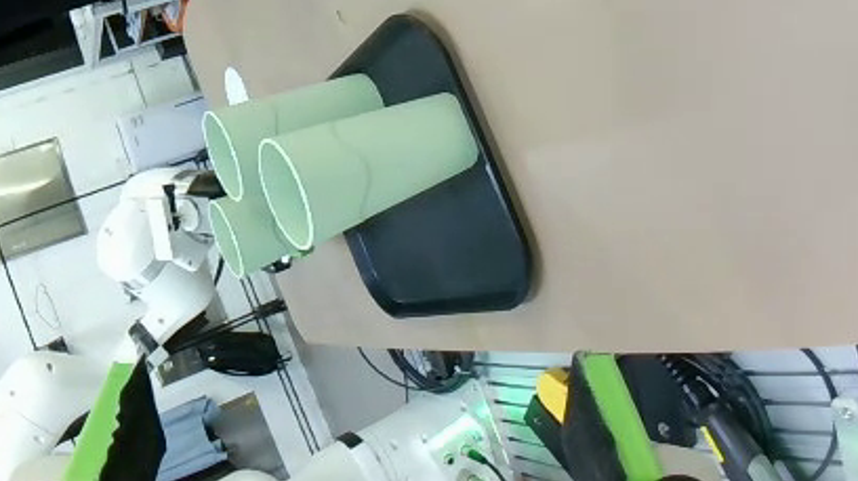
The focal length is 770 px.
For this image, determine the depth of the black tray at <448, 251>.
a. 271.9 cm
b. 69.8 cm
c. 35.4 cm
d. 137.8 cm
Answer:
b
how long the pale green cup at <335, 175> in real life
a. 16.9 cm
b. 63.0 cm
c. 26.2 cm
d. 40.6 cm
Answer:
a
how far away is the pale green cup at <335, 175> from the camera in this shot
a. 86.8 cm
b. 53.4 cm
Answer:
b
I'm about to grab the pale green cup at <335, 175>. How wide is it?
a. 2.4 cm
b. 4.2 cm
c. 7.4 cm
d. 1.4 cm
Answer:
c
